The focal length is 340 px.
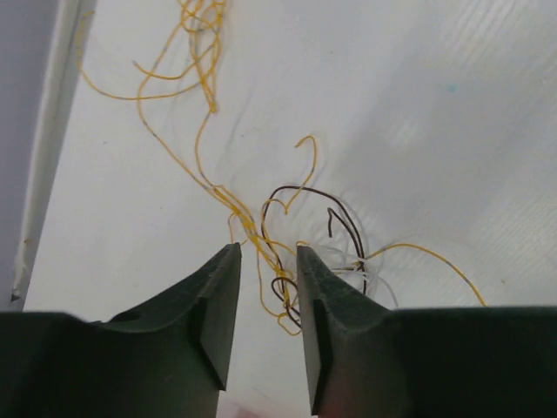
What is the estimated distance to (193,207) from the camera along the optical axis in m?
0.296

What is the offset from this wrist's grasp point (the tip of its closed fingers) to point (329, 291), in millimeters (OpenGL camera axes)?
(19, -5, 57)

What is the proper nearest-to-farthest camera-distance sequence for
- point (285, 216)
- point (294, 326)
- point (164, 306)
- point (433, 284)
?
point (164, 306)
point (433, 284)
point (285, 216)
point (294, 326)

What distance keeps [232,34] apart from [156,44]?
0.071 m

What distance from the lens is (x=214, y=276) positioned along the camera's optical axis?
0.343 feet

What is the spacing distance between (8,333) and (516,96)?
23.8 cm

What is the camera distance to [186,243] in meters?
0.309

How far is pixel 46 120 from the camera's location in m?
0.352

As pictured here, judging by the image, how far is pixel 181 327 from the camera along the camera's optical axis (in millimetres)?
67

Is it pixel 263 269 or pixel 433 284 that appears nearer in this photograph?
pixel 433 284

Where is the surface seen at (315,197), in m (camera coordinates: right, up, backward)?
(0.025, 0.012, -0.251)

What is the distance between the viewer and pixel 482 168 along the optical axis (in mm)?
205

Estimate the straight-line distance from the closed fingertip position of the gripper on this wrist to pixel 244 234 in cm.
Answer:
13.5

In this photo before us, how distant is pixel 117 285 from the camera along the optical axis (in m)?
0.359

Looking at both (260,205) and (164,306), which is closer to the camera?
(164,306)

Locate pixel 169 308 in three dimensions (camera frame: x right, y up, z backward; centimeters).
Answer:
(-2.7, -2.3, -8.1)

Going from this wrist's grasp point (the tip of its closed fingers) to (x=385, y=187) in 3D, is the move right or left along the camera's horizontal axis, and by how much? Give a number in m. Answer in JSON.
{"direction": "right", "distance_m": 0.077}

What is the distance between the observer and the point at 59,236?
1.240 feet

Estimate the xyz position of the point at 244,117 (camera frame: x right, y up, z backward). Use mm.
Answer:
(-27, 73, -257)

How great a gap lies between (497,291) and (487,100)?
0.393 feet

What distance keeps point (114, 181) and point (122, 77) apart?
9.5 centimetres

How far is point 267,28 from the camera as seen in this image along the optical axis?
235 mm

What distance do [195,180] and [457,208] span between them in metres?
0.200

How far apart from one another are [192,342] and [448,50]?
21.2cm

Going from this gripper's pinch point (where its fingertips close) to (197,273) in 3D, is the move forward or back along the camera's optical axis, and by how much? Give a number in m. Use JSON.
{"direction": "back", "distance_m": 0.041}

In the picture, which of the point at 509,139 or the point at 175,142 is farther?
the point at 175,142

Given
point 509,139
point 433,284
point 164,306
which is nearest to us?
point 164,306
